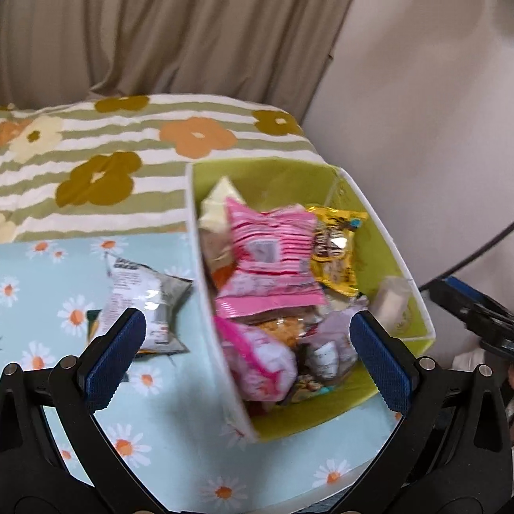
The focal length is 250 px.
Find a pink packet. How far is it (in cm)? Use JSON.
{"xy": [271, 243], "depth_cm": 24.1}
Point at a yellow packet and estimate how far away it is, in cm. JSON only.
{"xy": [333, 252], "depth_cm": 27.6}
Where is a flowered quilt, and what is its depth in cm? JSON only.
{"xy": [102, 167], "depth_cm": 66.2}
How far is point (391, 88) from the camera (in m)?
0.669
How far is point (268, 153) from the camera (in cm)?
88.6
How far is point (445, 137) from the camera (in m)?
0.516
